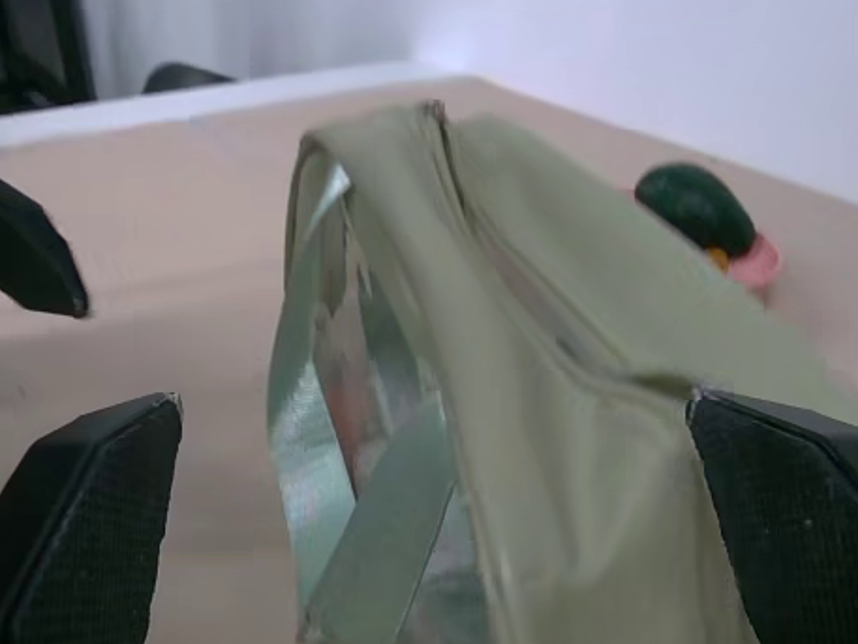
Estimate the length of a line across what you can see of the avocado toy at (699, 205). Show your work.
Physical size ~ 8.8 cm
Edge pixels: (651, 170), (753, 244)
Size in the image = sqrt((753 - 651)**2 + (244 - 170)**2) = 126 px
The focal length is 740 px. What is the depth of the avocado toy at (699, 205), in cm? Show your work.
Depth = focal length * physical size / size in the image = 740 * 8.8 / 126 = 51.7 cm
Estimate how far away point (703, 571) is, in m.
0.102
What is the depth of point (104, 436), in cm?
7.8
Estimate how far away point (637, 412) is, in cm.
10.6
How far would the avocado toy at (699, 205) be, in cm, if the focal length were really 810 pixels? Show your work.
Depth = focal length * physical size / size in the image = 810 * 8.8 / 126 = 56.6 cm
